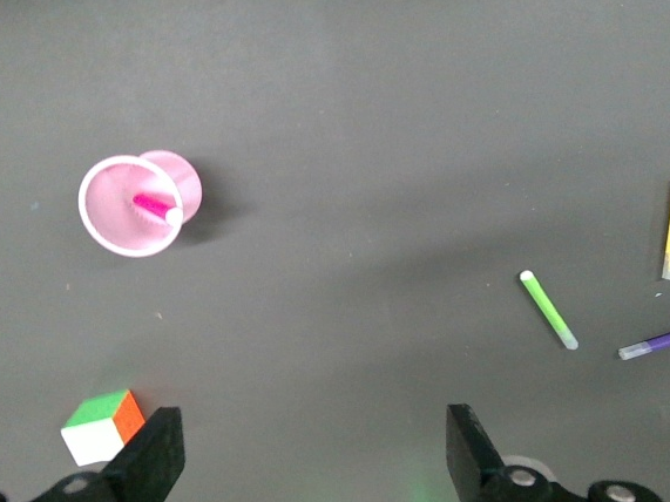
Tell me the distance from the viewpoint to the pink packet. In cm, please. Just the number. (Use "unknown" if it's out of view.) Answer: unknown
